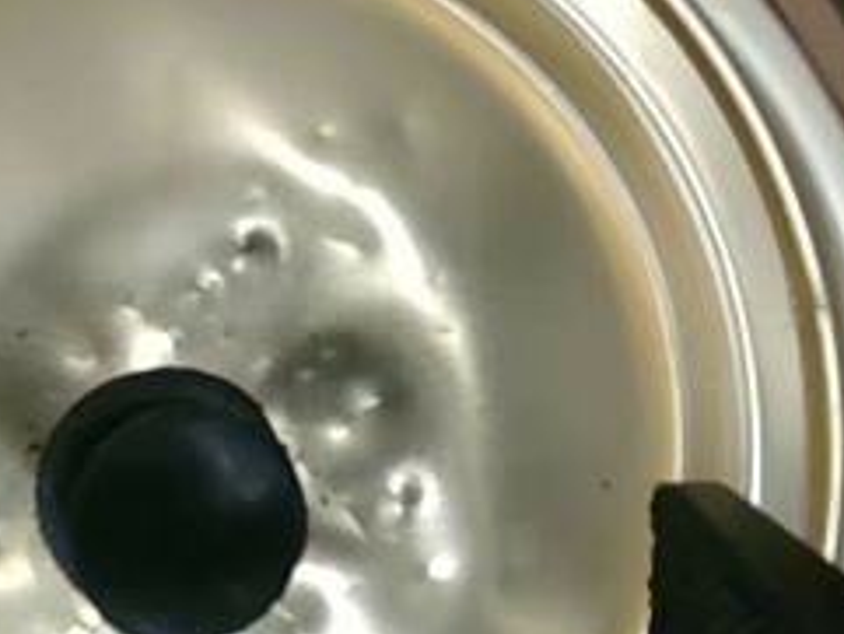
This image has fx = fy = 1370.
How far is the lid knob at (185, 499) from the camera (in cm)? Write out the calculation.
Actual size ~ 2.5 cm
Edges: (65, 572), (282, 442)
Apparent size = sqrt((282 - 65)**2 + (572 - 442)**2) = 253 px
Depth = focal length * actual size / apparent size = 1370 * 2.5 / 253 = 13.5 cm
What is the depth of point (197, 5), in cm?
16.3
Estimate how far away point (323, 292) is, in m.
0.162
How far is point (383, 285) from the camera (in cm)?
16.4
